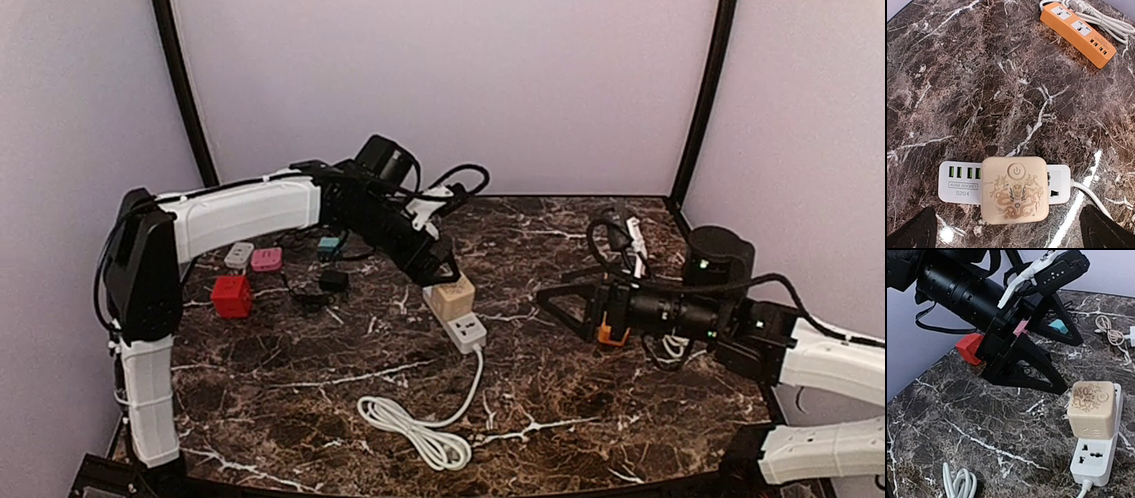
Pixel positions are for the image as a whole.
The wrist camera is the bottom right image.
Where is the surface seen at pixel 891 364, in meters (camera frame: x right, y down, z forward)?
(-0.367, -0.029, 0.747)

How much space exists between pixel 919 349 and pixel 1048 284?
0.65 metres

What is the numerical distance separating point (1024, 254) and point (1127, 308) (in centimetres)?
45.3

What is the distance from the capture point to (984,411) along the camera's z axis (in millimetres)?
518

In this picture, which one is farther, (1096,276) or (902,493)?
(1096,276)

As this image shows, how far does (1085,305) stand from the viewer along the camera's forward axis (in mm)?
661

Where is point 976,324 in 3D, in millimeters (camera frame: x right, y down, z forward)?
(-36, -54, 276)

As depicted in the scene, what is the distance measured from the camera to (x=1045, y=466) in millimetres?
370

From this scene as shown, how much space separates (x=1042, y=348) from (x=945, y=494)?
0.38 meters

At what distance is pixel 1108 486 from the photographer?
30.5 centimetres

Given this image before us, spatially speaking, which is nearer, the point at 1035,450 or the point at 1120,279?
the point at 1035,450

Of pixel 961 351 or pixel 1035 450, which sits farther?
pixel 961 351

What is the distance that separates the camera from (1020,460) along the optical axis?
395 millimetres

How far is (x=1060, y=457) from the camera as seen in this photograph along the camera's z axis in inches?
14.55

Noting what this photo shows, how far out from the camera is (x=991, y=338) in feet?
0.84

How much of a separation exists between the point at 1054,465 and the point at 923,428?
1.074ft

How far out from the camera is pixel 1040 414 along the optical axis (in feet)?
1.48

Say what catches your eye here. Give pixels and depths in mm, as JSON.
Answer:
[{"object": "socket", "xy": [1095, 459], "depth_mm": 313}, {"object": "plug", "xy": [1091, 409], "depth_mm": 300}]
